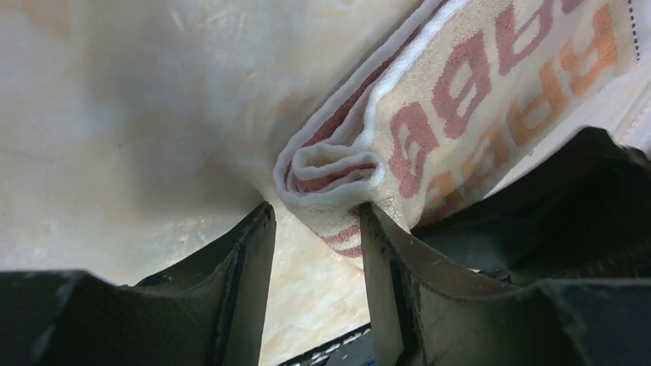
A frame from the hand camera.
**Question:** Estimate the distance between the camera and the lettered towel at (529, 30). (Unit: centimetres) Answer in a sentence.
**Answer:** It's roughly 17.0 cm from the lens.

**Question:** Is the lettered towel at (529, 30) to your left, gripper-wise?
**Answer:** No

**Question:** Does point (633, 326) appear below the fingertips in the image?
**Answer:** Yes.

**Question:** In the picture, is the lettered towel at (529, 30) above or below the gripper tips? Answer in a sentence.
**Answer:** In the picture, the lettered towel at (529, 30) is above the gripper tips.

